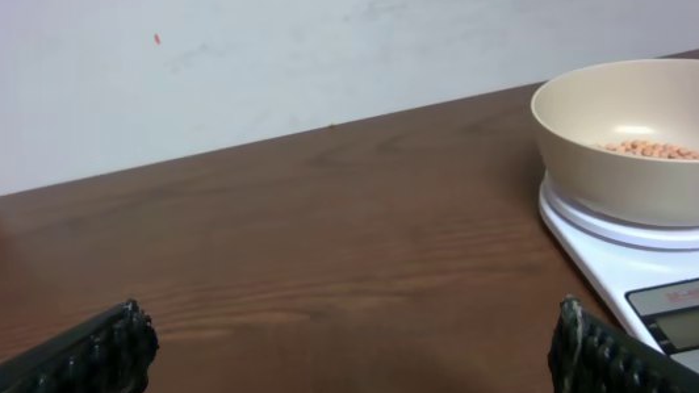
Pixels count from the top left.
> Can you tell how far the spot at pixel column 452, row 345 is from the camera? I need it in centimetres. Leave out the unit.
27.4
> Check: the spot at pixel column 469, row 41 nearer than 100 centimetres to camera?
Yes.
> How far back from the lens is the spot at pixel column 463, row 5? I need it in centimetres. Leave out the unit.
54.0
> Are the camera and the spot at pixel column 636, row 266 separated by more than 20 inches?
No.
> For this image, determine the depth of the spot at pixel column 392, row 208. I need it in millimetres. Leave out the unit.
411
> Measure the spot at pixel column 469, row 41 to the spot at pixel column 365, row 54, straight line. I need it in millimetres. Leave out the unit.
143
